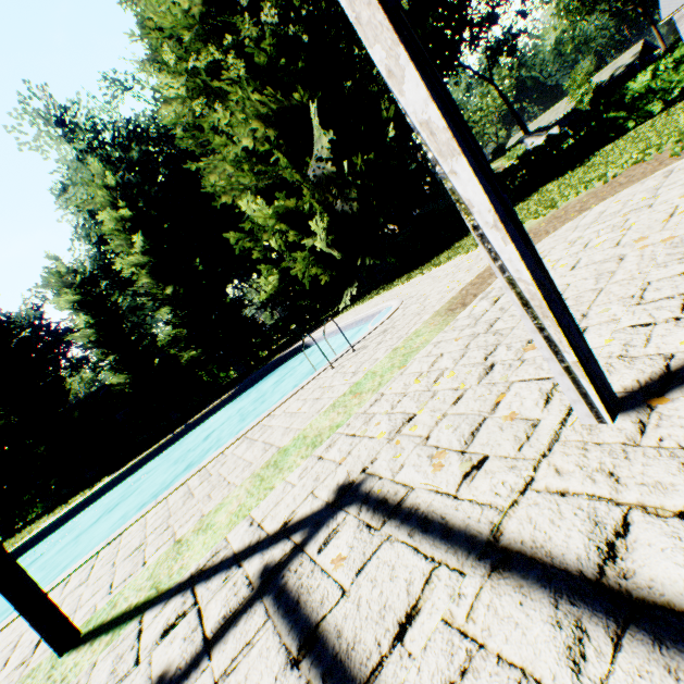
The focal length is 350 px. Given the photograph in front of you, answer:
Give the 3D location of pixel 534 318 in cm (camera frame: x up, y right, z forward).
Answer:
(13, 102, 184)

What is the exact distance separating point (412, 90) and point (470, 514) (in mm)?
2162

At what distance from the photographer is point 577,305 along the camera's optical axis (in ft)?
11.0

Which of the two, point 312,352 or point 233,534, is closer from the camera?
point 233,534

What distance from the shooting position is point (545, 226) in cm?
767

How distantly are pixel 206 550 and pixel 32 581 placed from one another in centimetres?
158

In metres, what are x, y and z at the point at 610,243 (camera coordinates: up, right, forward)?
(1.23, 3.34, 4.32)

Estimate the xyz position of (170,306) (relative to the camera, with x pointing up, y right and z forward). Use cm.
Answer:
(233, -1121, 2271)

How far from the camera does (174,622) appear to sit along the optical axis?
8.58 ft

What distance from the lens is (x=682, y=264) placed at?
2.88m

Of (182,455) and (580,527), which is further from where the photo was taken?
(182,455)

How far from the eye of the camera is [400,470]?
2634 millimetres

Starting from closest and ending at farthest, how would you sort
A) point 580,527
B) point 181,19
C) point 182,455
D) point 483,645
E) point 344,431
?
1. point 483,645
2. point 580,527
3. point 344,431
4. point 182,455
5. point 181,19

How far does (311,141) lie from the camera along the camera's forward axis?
17959 millimetres

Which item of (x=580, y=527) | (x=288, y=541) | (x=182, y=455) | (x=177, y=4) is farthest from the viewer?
(x=177, y=4)

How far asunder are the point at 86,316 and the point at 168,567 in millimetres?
22041

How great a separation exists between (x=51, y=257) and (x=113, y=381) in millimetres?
8231

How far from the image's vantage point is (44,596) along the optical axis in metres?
3.24

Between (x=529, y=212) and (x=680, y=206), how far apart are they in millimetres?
7360

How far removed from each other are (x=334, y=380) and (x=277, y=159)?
53.3ft

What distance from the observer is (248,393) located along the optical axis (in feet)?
55.4

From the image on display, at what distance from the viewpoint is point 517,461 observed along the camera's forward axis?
2.02 metres

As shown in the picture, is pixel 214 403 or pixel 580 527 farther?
pixel 214 403
